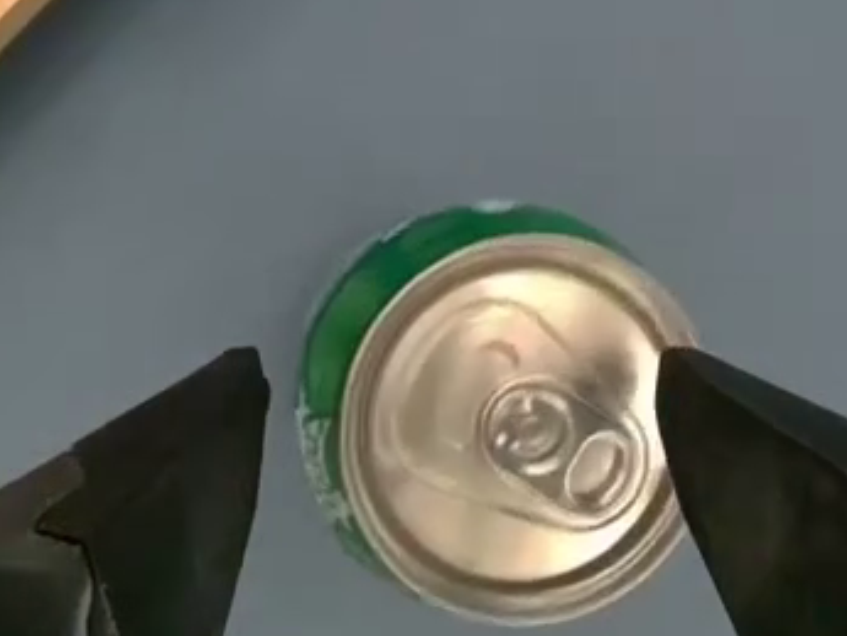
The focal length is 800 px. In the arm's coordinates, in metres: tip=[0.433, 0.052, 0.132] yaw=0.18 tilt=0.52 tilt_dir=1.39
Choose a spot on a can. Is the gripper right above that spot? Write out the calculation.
Can: pixel (492, 327)
Spot straight below the gripper: (455, 389)
Gap right in the picture: about 0.006 m
Gap up in the picture: about 0.008 m
Picture right, in the arm's axes = (cos(yaw), sin(yaw)) = (cos(0.18), sin(0.18)) = (0.984, 0.179)
Picture up, in the arm's axes = (-sin(yaw), cos(yaw)) = (-0.179, 0.984)
Move = gap right * picture right + gap up * picture up = 0.006 * (0.984, 0.179) + 0.008 * (-0.179, 0.984) = (0.004, 0.009) m
Goal = tip + move = (0.433, 0.052) + (0.004, 0.009) = (0.437, 0.061) m
Distance to move = sqrt(0.004^2 + 0.009^2) = 0.010 m
Lined up (within 0.02 m)? 0.010 < 0.02, so yes
